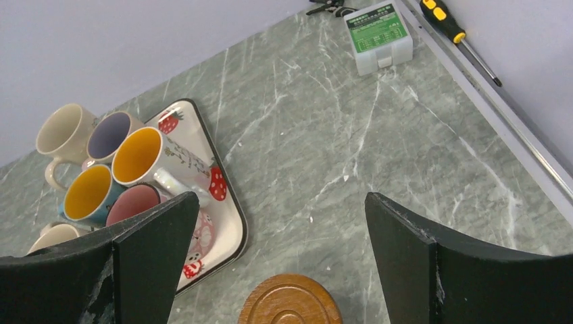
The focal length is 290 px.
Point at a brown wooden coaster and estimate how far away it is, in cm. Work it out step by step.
Location: (289, 300)
Endpoints: (247, 299), (332, 299)
Apparent size = 332 - 247 = 85 px
True size ≈ 9.1 cm
Distance = focal length · true size / apparent size = 290 · 9.1 / 85 = 31.0 cm
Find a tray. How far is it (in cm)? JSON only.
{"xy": [178, 121], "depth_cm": 57.9}
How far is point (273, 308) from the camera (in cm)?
29.9
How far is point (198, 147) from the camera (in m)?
0.527
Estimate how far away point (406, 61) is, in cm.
45.7
